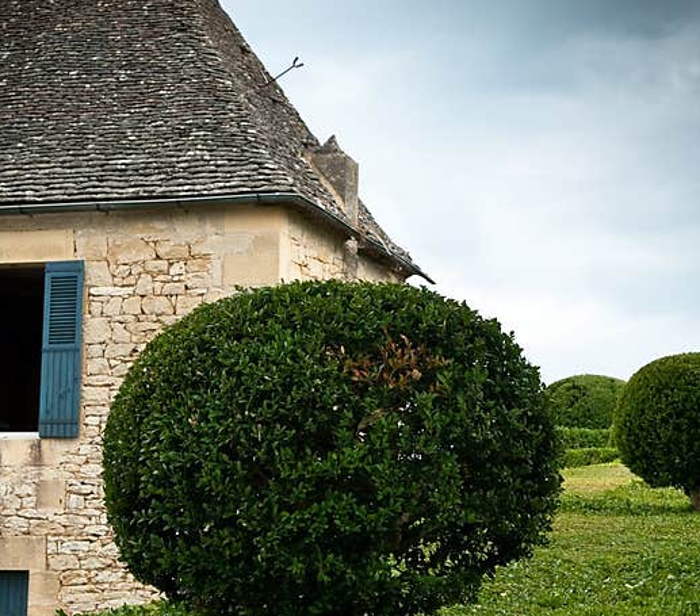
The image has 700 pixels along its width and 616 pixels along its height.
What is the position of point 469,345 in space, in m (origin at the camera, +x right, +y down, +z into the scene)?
(0.63, 0.20, 6.03)

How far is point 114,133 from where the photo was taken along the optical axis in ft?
38.3

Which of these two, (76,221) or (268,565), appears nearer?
(268,565)

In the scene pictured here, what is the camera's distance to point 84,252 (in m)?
11.0

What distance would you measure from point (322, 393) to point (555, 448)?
59.2 inches

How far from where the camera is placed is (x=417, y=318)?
6033 millimetres

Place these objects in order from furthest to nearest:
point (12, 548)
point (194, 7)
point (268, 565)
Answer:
1. point (194, 7)
2. point (12, 548)
3. point (268, 565)

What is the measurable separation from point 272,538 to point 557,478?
1813 mm

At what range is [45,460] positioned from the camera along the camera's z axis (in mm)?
10694

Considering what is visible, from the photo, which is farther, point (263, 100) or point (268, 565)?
point (263, 100)

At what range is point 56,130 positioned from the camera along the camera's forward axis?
11.9m

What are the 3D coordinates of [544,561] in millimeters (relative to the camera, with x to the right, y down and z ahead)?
(1790, 2330, 10423)

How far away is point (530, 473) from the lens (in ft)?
20.3

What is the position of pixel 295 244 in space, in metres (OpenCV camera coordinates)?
(-0.54, -0.63, 11.11)

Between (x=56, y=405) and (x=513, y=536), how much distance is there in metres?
5.95

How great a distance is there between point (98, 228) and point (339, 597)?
619 centimetres

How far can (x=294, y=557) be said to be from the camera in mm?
5533

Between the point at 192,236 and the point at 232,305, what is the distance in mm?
4712

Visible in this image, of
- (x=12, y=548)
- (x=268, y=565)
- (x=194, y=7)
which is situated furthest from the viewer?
(x=194, y=7)

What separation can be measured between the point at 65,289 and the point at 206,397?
551 cm

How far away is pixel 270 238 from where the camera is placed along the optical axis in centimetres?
1065

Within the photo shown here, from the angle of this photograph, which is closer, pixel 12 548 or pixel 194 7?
pixel 12 548

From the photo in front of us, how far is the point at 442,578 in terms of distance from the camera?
5922mm
